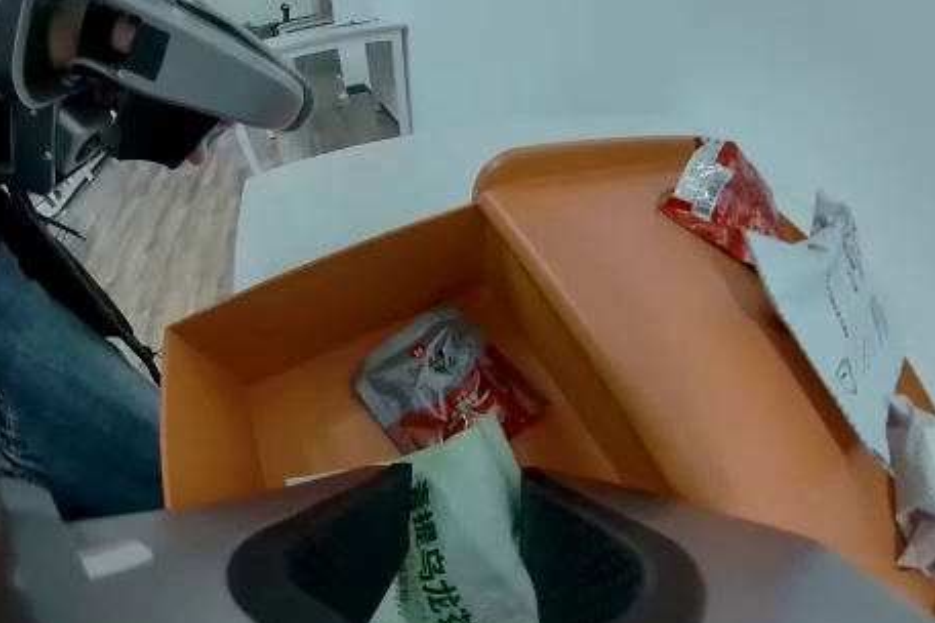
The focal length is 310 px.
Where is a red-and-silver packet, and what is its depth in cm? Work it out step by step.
Pixel: (437, 378)
Edge pixels: (389, 435), (497, 350)
Span in pixels = √((497 − 389)² + (435 − 350)²) = 137 px
Real span ≈ 5.9 cm
Distance from the camera = focal length × real span ÷ span in pixels = 310 × 5.9 ÷ 137 = 13.4 cm
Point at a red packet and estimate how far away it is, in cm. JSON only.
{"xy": [720, 189], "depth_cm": 10.0}
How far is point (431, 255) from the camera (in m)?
0.128
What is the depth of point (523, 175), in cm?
11.5
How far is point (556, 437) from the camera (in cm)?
12.0
